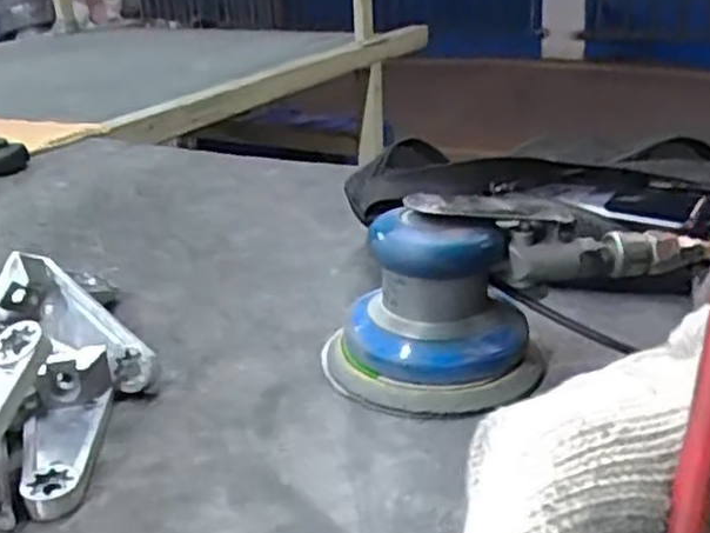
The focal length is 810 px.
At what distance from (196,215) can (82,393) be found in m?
0.325

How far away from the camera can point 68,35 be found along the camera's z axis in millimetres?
1842

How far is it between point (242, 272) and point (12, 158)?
38.7 centimetres

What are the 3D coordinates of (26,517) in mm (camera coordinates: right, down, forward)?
(-139, 106, 342)

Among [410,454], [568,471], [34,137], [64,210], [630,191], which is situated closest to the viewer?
[568,471]

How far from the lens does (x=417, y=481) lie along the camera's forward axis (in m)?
0.363

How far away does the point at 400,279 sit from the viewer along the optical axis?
0.418 m

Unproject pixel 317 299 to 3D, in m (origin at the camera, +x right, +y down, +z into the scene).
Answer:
(-0.025, 0.022, 0.541)

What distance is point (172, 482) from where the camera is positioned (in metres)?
0.361

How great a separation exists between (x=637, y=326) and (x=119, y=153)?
619mm

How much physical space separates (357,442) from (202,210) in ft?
1.283

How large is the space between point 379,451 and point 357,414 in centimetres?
3.1

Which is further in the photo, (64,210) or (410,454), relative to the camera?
(64,210)

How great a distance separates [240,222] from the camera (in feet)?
2.266

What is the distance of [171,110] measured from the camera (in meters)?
1.148

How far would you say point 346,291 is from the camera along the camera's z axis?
549 millimetres

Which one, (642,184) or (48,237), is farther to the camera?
(48,237)

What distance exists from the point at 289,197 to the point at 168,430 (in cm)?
37.3

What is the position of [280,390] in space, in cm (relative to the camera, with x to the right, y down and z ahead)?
(-4.0, 6.6, 43.4)

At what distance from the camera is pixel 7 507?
1.107ft

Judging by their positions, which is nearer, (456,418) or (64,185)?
(456,418)

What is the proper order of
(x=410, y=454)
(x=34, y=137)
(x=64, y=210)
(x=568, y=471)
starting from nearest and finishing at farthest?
(x=568, y=471), (x=410, y=454), (x=64, y=210), (x=34, y=137)

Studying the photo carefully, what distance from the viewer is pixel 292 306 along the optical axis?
0.536m
